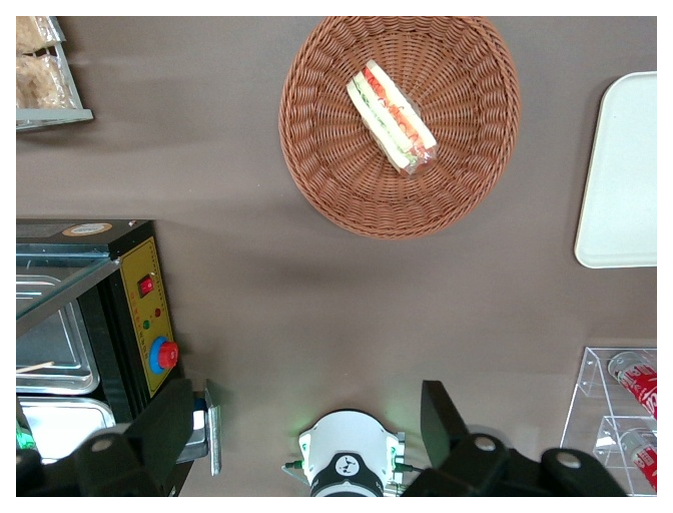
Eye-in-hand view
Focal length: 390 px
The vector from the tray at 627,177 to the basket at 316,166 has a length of 43 cm.
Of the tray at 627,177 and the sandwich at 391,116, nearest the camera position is the sandwich.
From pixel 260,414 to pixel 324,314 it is 25 cm.
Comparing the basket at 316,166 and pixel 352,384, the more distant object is pixel 352,384.
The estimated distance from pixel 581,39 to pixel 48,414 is 92 cm.
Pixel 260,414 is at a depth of 74 cm.
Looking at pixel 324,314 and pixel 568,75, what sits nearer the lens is pixel 568,75.
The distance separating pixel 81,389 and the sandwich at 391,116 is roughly 59 cm.
